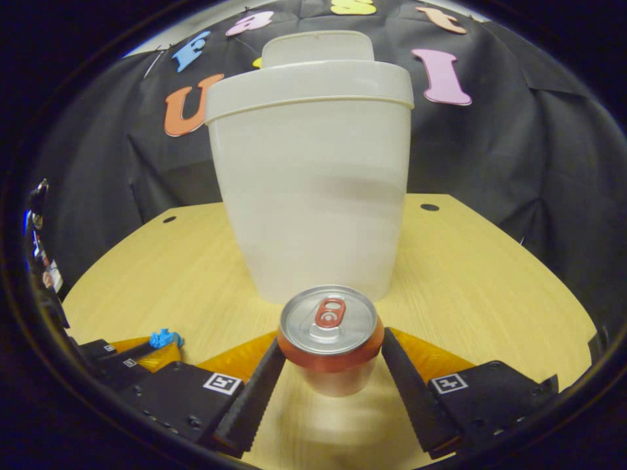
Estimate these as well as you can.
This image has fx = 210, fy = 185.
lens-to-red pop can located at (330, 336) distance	10.4 centimeters.
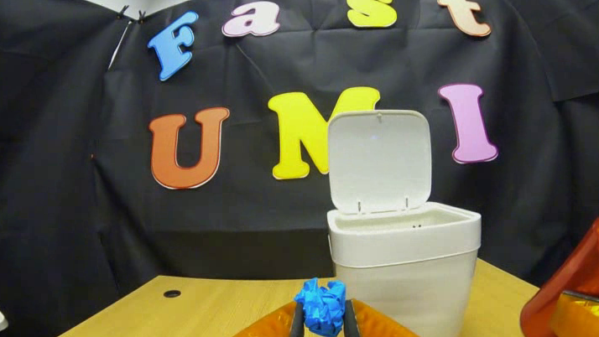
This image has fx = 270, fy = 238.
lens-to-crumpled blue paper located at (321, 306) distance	12.3 centimeters.
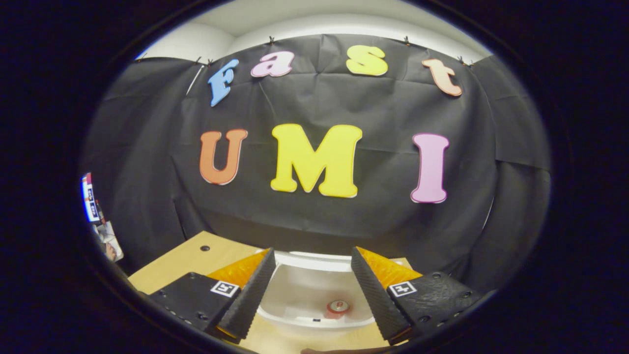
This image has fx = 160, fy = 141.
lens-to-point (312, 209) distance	62.0 centimeters.
